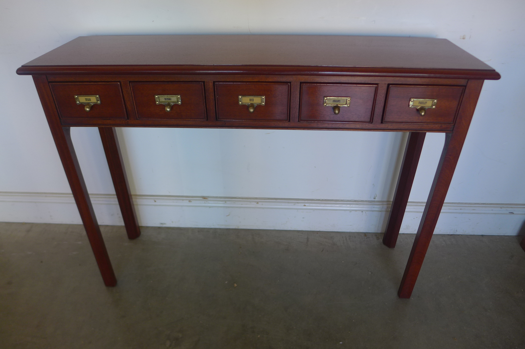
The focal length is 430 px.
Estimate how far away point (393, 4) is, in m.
1.348
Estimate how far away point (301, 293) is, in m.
1.495
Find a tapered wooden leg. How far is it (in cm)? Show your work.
Pixel: (440, 187)
Edges: (402, 297), (476, 80)
Size in the image = √((476 - 402)² + (297 - 80)²) = 229 px
Actual size ≈ 66.9 cm
Depth = focal length × actual size / size in the image = 430 × 66.9 / 229 = 125.6 cm
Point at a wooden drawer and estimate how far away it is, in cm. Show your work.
Pixel: (429, 92)
Edges: (385, 107), (460, 101)
Size in the image = √((460 - 385)² + (107 - 101)²) = 75 px
Actual size ≈ 19.8 cm
Depth = focal length × actual size / size in the image = 430 × 19.8 / 75 = 113.5 cm
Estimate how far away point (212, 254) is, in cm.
167.0
